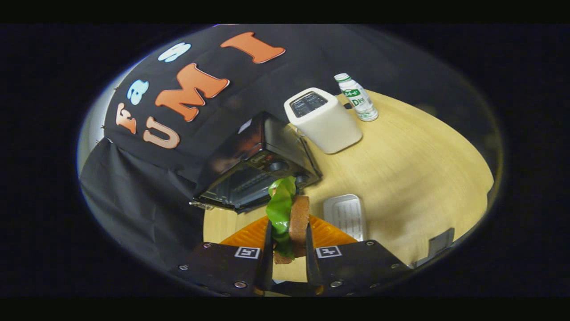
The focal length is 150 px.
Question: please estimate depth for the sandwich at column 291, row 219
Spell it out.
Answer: Four inches.

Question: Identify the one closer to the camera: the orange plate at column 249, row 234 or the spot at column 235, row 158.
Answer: The orange plate at column 249, row 234.

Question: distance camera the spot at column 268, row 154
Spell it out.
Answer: Ten inches.

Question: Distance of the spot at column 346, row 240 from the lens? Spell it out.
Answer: Three inches.

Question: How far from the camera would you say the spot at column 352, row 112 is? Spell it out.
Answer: Seventeen inches.

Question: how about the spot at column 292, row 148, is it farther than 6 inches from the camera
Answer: Yep.

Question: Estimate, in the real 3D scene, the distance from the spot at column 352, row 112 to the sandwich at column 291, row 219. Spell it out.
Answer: Eighteen inches.

